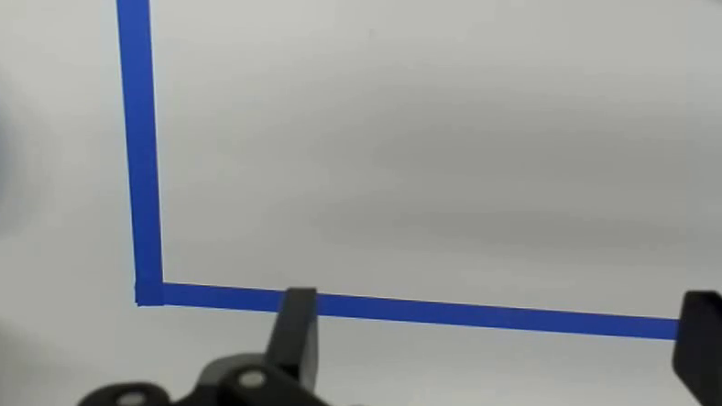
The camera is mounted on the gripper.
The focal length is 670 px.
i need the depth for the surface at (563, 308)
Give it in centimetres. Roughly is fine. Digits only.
61

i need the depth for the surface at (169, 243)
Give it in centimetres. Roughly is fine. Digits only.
57

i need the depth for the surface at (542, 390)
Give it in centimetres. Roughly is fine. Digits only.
65

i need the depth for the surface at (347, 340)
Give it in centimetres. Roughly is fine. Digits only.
62

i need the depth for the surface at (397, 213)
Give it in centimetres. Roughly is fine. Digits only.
56

